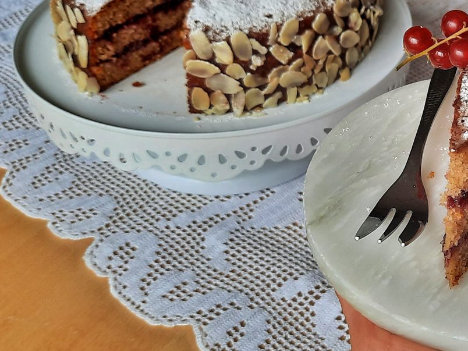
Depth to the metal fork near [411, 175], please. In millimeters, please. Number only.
428
